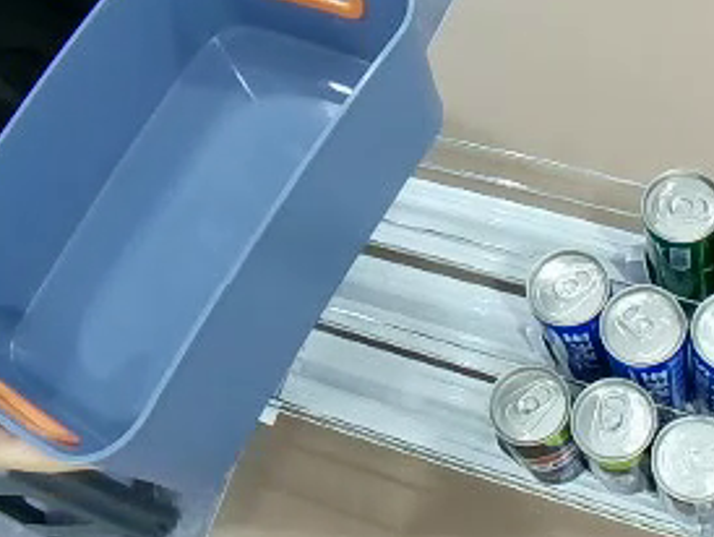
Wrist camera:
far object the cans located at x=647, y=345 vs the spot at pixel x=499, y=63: the spot at pixel x=499, y=63
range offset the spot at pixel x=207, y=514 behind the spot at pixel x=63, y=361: 114.9 centimeters
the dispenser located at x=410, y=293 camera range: 74.5 centimeters
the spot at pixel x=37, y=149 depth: 55.9 centimeters
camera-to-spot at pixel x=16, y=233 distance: 56.6 centimeters
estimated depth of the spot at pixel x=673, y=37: 76.6 centimeters
